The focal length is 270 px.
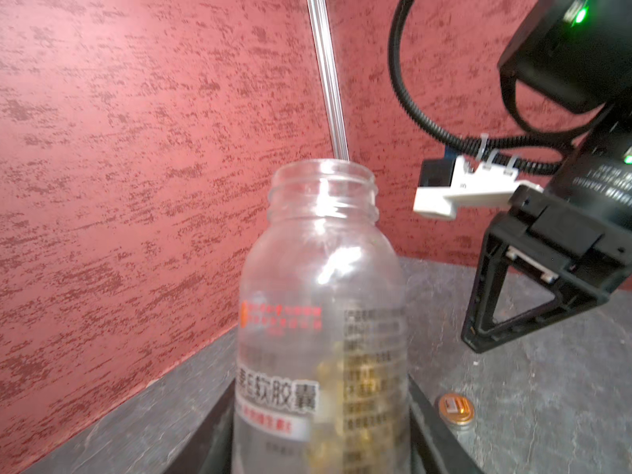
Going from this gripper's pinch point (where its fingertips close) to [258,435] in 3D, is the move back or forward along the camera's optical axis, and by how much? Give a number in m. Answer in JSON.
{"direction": "back", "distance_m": 0.034}

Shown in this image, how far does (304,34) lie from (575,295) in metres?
0.79

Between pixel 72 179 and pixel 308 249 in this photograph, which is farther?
pixel 72 179

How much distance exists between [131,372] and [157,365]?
0.138ft

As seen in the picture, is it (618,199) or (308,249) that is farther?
(618,199)

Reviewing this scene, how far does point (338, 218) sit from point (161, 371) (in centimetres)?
59.2

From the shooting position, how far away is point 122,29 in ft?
1.41

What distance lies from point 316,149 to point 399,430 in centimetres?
75.2

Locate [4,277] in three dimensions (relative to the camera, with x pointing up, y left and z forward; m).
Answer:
(-0.050, 0.421, 0.368)

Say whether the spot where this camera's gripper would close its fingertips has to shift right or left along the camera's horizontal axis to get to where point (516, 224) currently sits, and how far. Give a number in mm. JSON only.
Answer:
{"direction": "right", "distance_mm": 124}

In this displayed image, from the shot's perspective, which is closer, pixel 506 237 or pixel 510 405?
pixel 506 237

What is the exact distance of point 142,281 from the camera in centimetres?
48.2

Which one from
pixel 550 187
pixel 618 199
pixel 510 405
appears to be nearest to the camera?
pixel 618 199

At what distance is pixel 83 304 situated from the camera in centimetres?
42.8

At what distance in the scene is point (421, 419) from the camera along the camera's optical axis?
0.07 meters

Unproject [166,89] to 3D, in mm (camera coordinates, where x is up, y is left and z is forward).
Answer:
(246, 268, 480)

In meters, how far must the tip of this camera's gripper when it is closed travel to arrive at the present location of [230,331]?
0.54

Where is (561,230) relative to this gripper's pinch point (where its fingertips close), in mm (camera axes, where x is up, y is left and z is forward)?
(54, -135, 51)

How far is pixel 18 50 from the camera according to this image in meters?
0.35

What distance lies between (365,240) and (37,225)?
0.51 metres

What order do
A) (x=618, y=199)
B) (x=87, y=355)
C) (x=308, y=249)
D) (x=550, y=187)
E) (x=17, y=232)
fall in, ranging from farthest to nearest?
(x=87, y=355) → (x=17, y=232) → (x=550, y=187) → (x=618, y=199) → (x=308, y=249)

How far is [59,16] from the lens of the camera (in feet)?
1.24

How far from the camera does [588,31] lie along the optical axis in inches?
5.42

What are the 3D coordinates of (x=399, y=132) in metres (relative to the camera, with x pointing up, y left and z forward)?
(0.253, -0.217, 0.689)

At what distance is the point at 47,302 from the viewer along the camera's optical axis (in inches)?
15.73

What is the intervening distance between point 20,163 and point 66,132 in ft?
0.22

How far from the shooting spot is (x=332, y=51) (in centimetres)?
73.6
